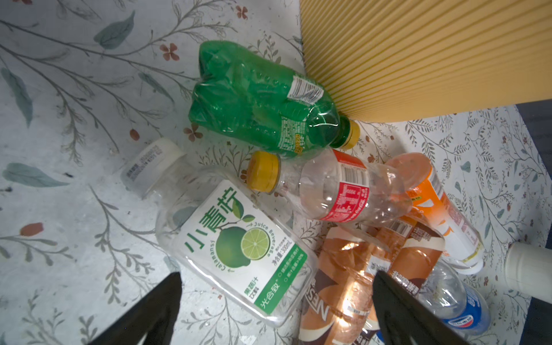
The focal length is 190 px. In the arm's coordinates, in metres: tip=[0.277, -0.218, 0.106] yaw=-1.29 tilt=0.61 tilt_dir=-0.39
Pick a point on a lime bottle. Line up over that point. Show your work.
Lime bottle: pixel (215, 230)
Spot straight below the gripper: (244, 246)
Gap right in the image ≈ -0.021 m
Gap up in the image ≈ 0.013 m
Image right, in the arm's axes = (cos(yaw), sin(yaw)) = (cos(-1.29), sin(-1.29)) = (0.277, -0.961)
Image up, in the arm's axes = (-sin(yaw), cos(yaw)) = (0.961, 0.277)
Move = gap right × image right + gap up × image up = -0.021 × (0.277, -0.961) + 0.013 × (0.961, 0.277) = (0.007, 0.024) m
Goal = tip + move = (0.277, -0.218) + (0.007, 0.024) = (0.284, -0.194) m
Distance to move = √(0.007² + 0.024²) = 0.025 m
Lined up before the move (within 0.02 m)? 0.025 ≥ 0.02, so no
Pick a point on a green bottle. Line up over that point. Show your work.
Green bottle: pixel (259, 103)
Spot straight below the gripper: (244, 246)
Gap right in the image ≈ 0.011 m
Gap up in the image ≈ 0.100 m
Image right, in the arm's axes = (cos(yaw), sin(yaw)) = (cos(-1.29), sin(-1.29)) = (0.277, -0.961)
Image up, in the arm's axes = (-sin(yaw), cos(yaw)) = (0.961, 0.277)
Move = gap right × image right + gap up × image up = 0.011 × (0.277, -0.961) + 0.100 × (0.961, 0.277) = (0.099, 0.017) m
Goal = tip + move = (0.277, -0.218) + (0.099, 0.017) = (0.376, -0.201) m
Distance to move = √(0.099² + 0.017²) = 0.100 m
Lined up before the move (within 0.02 m)? 0.100 ≥ 0.02, so no
